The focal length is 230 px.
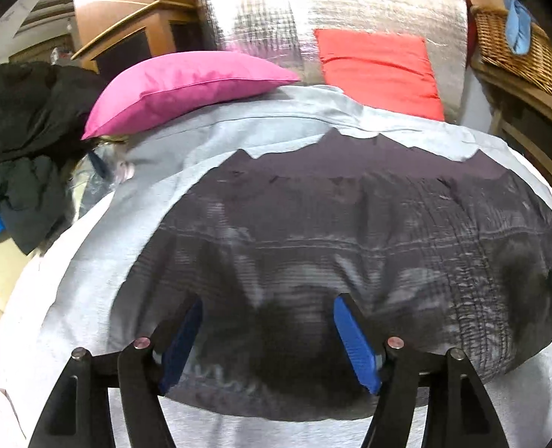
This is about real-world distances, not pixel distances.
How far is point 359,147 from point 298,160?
101 mm

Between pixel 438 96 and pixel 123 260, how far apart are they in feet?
2.848

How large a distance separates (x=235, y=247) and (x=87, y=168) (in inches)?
17.25

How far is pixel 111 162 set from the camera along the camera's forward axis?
16.15 inches

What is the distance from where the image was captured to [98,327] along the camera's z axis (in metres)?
0.168

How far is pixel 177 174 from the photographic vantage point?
0.361 m

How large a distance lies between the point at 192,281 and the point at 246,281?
0.132 ft

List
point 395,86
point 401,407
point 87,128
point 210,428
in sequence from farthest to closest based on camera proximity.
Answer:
point 395,86
point 87,128
point 210,428
point 401,407

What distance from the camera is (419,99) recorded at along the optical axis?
50.9cm

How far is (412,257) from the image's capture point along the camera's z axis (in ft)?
0.461

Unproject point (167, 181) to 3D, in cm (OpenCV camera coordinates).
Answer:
(-17.8, -7.2, 35.0)

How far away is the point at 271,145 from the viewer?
38.0cm

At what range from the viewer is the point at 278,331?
122 millimetres

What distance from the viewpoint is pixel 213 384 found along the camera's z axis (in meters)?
0.106

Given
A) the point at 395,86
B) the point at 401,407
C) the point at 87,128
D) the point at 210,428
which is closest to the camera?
the point at 401,407

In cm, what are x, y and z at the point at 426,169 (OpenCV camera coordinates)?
(19.9, -7.5, 25.6)

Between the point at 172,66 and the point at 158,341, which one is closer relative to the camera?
the point at 158,341

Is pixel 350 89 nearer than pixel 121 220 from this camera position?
No

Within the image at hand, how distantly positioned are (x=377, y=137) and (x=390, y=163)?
8.9 centimetres

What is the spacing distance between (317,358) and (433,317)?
0.249 ft

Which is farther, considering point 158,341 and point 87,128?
point 87,128

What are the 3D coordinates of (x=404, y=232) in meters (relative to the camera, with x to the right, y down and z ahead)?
(0.098, 0.005, 0.157)

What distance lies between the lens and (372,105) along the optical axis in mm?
515
